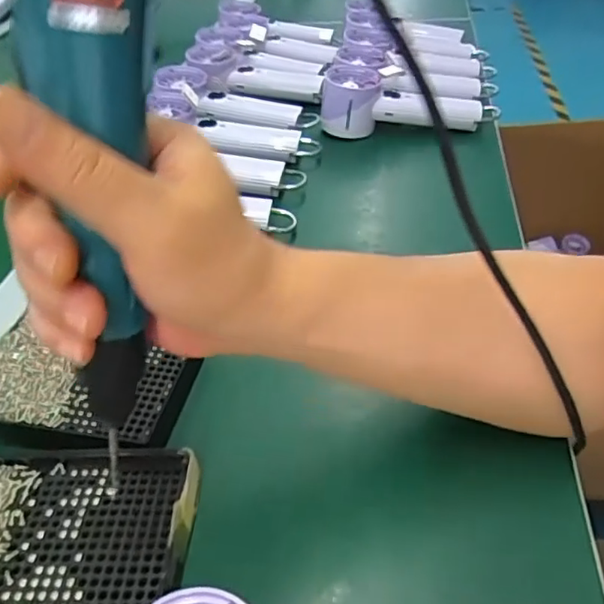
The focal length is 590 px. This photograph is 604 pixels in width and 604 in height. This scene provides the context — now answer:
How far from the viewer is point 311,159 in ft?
2.048

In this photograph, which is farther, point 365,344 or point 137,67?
point 365,344

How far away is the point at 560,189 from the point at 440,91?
0.882 meters

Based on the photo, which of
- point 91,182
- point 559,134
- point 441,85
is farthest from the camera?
point 559,134

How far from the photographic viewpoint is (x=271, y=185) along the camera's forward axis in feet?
1.857

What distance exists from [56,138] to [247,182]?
0.386m

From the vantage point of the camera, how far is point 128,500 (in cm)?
33.3

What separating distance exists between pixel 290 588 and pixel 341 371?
0.213 m

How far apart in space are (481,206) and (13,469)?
0.548 m

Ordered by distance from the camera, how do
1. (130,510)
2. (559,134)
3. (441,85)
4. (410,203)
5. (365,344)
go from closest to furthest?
(365,344) → (130,510) → (410,203) → (441,85) → (559,134)

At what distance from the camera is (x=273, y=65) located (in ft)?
2.495

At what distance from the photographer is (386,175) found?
1.923ft

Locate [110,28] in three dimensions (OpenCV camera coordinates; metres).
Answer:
(-0.060, -0.087, 0.181)

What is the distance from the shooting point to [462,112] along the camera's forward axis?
0.647 metres

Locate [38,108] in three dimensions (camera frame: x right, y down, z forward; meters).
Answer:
(-0.082, -0.061, 0.181)

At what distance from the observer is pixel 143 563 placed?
0.306m

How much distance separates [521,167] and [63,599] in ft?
4.378

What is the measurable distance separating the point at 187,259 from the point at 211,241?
1.1 cm

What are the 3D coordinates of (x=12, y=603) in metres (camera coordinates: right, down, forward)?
(-0.139, 0.143, 0.296)

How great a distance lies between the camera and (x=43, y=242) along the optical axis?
0.208 m

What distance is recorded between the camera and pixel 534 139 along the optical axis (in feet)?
4.379

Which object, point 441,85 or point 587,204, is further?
point 587,204

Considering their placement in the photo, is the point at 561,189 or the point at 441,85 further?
the point at 561,189
